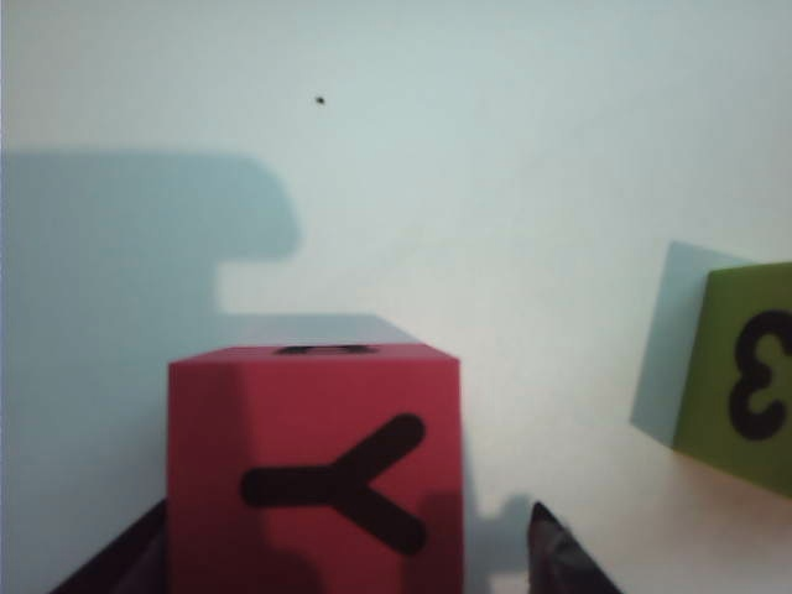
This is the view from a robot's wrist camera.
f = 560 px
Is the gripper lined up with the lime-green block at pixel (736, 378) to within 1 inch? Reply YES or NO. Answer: NO.
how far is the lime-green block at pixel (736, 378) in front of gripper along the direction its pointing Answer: 0.045 metres.
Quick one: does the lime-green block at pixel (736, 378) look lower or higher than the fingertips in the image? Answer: Higher.
